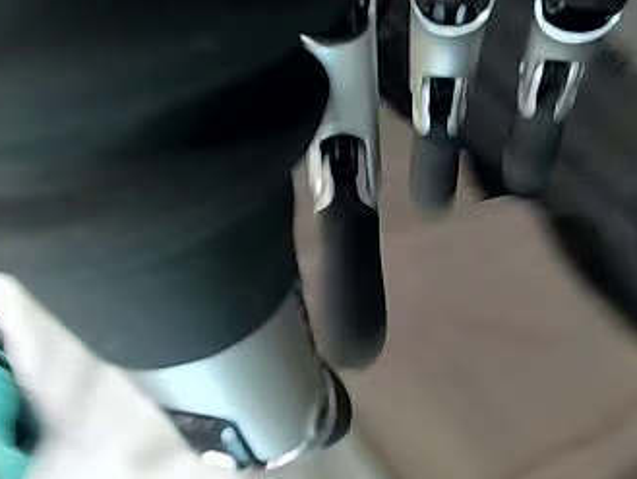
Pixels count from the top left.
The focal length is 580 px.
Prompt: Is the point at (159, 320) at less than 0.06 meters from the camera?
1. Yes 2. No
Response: 2

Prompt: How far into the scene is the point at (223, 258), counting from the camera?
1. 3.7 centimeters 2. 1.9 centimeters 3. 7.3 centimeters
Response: 3

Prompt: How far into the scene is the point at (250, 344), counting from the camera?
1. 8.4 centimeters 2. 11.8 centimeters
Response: 1

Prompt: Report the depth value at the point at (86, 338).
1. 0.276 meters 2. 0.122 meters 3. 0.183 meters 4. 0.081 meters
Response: 4

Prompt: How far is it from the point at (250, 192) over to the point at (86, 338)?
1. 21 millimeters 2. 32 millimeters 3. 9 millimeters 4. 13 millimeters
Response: 2

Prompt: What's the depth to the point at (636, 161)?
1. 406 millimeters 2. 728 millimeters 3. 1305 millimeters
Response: 2

